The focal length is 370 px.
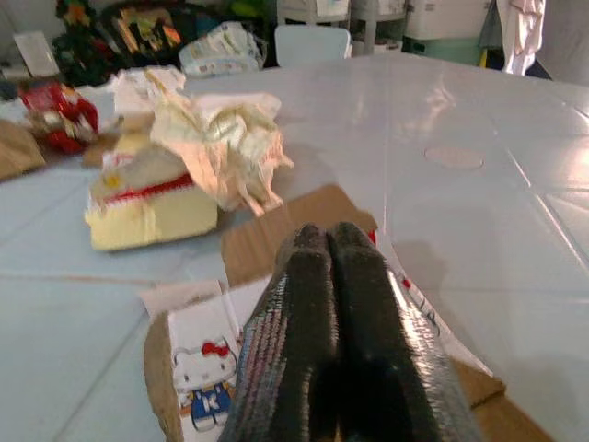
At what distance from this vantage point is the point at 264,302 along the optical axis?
67 millimetres

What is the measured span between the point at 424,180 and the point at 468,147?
9.5 centimetres

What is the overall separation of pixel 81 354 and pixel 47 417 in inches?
1.00

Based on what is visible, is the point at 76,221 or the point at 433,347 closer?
the point at 433,347

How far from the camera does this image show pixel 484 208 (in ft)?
0.860

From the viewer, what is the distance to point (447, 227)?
24.1cm

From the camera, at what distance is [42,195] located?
0.260 metres

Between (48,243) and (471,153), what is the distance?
13.45 inches

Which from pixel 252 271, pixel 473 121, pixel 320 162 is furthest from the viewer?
pixel 473 121

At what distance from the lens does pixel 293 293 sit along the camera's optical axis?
0.213 feet

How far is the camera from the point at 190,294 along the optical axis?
18.1 centimetres

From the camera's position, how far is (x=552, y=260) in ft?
0.710

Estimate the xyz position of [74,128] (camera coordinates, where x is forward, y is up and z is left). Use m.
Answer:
(0.301, 0.072, 0.179)

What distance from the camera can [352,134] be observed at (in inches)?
14.80

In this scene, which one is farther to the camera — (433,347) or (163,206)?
(163,206)

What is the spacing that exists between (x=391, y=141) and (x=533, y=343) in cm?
23.8

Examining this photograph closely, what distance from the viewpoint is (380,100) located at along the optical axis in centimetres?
47.8

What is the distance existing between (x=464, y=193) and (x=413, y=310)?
9.49 inches

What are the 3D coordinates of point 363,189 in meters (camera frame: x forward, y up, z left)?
(0.282, 0.021, -0.051)

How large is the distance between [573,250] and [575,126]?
0.880ft

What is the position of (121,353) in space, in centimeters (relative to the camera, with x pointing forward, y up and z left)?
(15.7, -5.7, 7.3)

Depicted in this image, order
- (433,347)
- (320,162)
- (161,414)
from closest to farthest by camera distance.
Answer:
(433,347) < (161,414) < (320,162)

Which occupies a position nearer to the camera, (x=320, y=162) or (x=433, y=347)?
(x=433, y=347)
